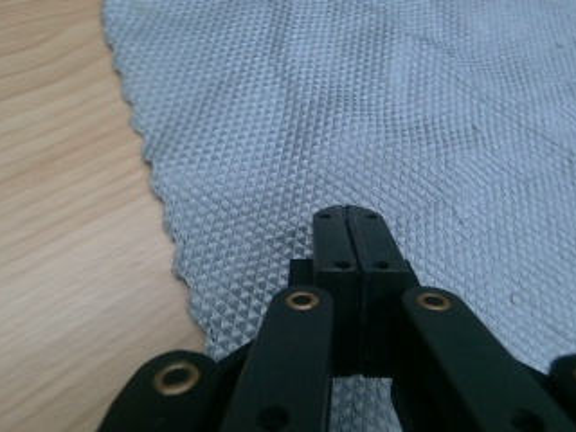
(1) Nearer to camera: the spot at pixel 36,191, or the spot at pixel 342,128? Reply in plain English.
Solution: Looking at the spot at pixel 36,191 and the spot at pixel 342,128, what sits nearer the lens is the spot at pixel 36,191.
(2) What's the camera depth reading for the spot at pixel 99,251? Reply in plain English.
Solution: The distance from the camera to the spot at pixel 99,251 is 13.7cm.
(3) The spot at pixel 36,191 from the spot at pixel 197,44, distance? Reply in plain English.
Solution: The 3D distance between the spot at pixel 36,191 and the spot at pixel 197,44 comes to 8.9cm.
